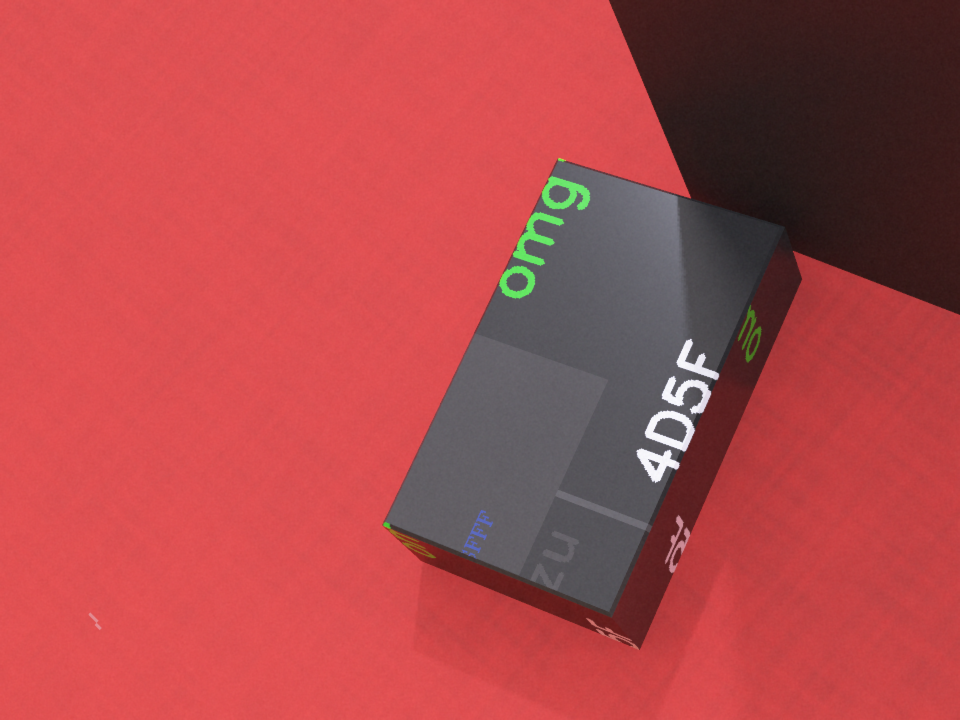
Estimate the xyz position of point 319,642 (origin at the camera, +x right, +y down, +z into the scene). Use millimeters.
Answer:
(-38, 66, 465)

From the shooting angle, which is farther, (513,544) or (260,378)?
(260,378)

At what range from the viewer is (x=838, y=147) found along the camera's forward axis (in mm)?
400

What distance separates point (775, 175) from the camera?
431 millimetres

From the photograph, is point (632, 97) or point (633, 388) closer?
point (633, 388)

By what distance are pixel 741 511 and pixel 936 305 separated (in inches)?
2.56

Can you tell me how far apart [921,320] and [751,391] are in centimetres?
4.2

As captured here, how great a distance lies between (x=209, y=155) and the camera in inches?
20.68

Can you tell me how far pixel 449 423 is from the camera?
0.443m

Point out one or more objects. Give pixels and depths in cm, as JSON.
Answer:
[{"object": "box", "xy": [597, 399], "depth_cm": 43.5}]

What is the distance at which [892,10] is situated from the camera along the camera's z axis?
1.105 feet

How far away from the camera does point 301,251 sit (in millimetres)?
506

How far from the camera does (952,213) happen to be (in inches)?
15.80

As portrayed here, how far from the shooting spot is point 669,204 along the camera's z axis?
44.8 cm

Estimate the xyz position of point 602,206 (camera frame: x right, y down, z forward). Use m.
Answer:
(0.028, -0.035, 0.452)

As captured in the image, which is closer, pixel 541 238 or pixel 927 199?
pixel 927 199

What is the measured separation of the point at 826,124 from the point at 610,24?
12.4cm

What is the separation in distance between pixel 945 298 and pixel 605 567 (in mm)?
100
